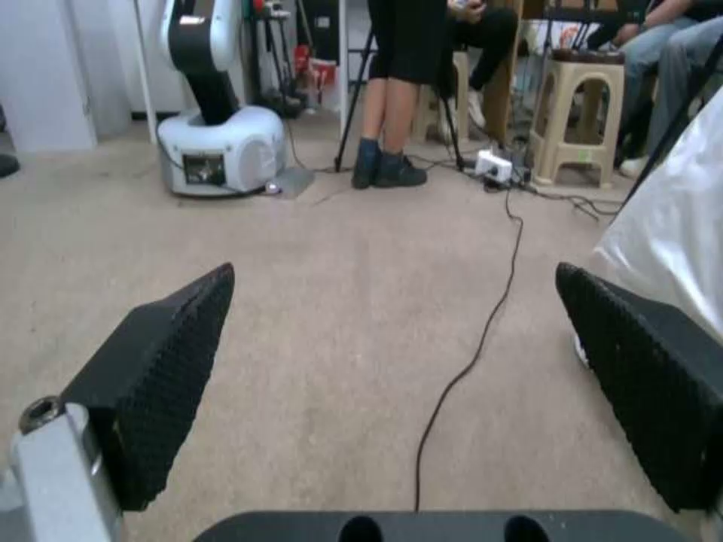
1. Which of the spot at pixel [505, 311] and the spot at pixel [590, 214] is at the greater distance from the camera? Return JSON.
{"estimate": "spot at pixel [590, 214]"}
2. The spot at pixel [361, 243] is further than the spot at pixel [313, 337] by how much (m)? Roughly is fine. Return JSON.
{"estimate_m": 0.4}
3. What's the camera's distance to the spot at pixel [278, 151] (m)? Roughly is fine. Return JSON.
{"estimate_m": 1.7}
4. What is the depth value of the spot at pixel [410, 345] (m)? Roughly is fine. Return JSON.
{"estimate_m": 0.9}
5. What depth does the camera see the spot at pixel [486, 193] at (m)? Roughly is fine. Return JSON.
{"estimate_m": 1.7}
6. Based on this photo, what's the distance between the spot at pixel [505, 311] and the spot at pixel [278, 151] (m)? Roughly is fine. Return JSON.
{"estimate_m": 1.2}
